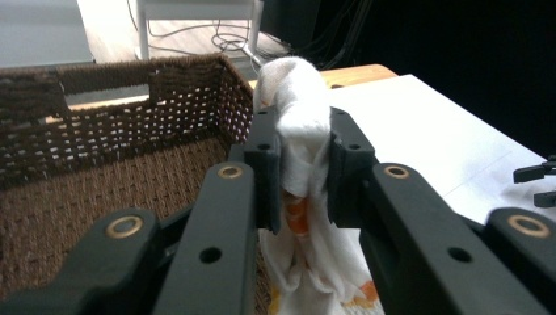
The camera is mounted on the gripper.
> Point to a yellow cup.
I don't see a yellow cup.
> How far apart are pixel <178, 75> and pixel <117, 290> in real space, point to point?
Estimated: 31.5 cm.
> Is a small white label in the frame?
No
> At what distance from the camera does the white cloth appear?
The white cloth sits about 9.4 cm away.
